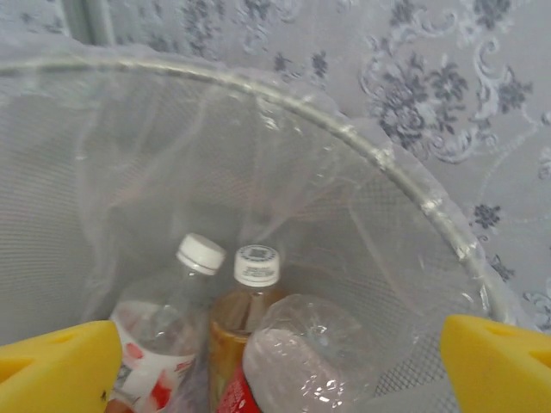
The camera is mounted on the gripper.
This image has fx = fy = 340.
Is the straight-line distance from the robot's fingertips to the bottle located at 238,311 at most 32 cm? Answer yes or no.
yes
Is the bin located at 134,148 situated farther than 17 cm from the tips of the gripper's fingers, straight-line? Answer yes or no.
no
